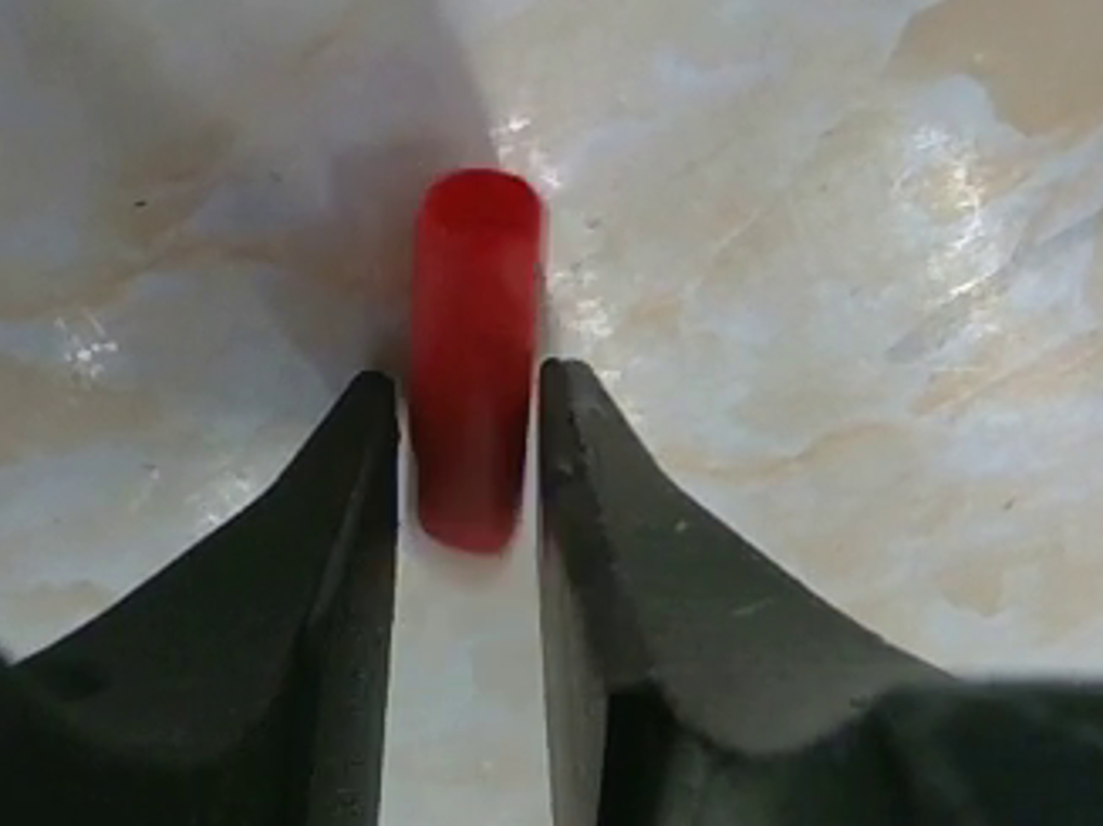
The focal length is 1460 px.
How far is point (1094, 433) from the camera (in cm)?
19.0
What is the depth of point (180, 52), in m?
0.117
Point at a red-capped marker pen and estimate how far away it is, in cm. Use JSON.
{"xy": [480, 224], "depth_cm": 12.9}
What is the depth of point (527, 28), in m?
0.125
